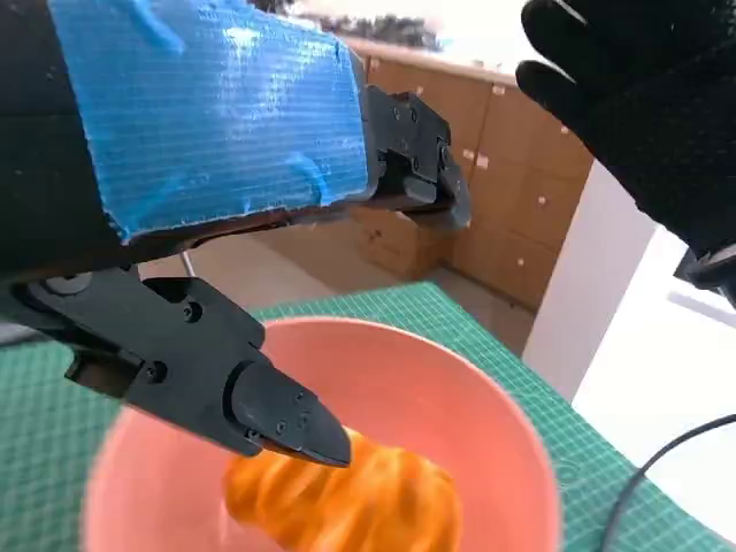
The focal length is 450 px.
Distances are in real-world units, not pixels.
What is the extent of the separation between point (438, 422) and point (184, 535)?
0.479 feet

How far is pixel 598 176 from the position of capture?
0.755 m

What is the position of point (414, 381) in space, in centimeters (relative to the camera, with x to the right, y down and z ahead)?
(2.9, 6.3, 27.7)

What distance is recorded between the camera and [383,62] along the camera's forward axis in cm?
178.6

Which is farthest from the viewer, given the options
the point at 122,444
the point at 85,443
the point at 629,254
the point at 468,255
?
the point at 468,255

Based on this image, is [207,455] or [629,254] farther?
[629,254]

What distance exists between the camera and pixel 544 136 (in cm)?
144.2

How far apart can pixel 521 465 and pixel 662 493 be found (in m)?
0.163

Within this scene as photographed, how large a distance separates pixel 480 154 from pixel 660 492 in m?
1.459

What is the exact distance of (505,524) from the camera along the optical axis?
20.8cm

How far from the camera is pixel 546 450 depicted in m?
0.328

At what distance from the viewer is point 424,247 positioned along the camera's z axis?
1.813 m

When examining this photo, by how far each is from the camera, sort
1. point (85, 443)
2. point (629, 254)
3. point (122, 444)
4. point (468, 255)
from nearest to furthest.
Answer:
point (122, 444) < point (85, 443) < point (629, 254) < point (468, 255)

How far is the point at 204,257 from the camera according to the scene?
1863mm

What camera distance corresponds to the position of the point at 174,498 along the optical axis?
0.210m

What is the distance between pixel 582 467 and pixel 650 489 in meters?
0.044

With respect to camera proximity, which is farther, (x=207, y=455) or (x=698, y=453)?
(x=698, y=453)

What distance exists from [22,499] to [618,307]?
81.4 cm

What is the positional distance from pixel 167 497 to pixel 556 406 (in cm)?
29.6

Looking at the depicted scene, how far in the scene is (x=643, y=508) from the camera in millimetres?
291

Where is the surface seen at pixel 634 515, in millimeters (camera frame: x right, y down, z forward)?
(172, 152, 286)

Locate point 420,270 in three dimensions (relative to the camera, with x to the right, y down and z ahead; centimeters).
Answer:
(22.2, -3.3, 186.9)
